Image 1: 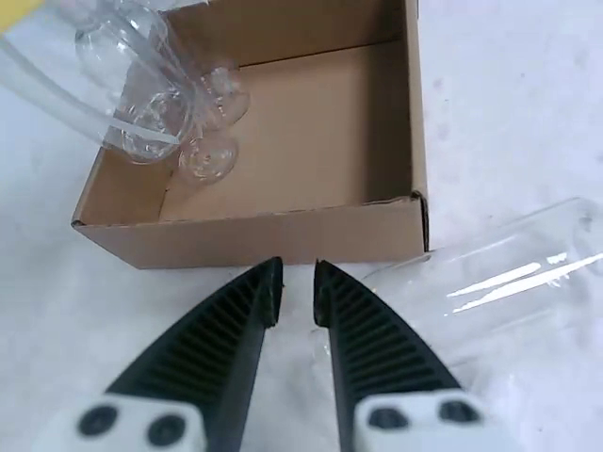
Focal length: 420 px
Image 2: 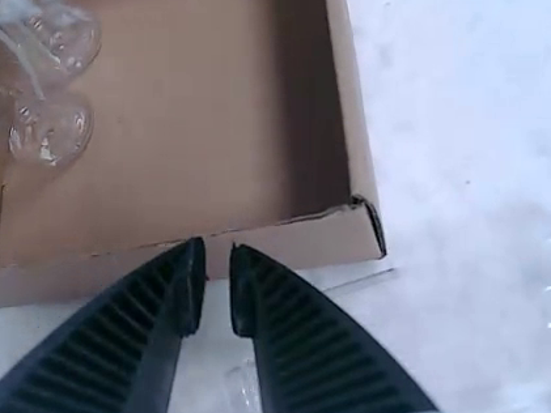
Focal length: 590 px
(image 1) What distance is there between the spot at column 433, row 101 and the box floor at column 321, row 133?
Best guess: 70 millimetres.
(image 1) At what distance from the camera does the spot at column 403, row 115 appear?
I'd say 253 millimetres.
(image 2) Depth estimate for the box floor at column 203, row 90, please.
Depth: 237 millimetres.
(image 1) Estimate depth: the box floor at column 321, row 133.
Estimated at 263 millimetres.
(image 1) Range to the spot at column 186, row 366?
Estimated at 92 millimetres.
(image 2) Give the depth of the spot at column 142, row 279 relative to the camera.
It's about 122 millimetres away.
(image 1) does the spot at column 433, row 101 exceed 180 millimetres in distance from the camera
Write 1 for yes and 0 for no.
1
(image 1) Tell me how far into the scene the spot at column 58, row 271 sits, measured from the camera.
Maybe 261 millimetres.
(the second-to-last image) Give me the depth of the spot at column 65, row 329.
It's about 236 millimetres away.
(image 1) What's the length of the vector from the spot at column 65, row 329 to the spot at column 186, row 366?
That's roughly 182 millimetres.
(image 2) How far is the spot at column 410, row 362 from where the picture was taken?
183 millimetres or so.
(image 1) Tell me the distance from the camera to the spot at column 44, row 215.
It's roughly 293 millimetres from the lens.
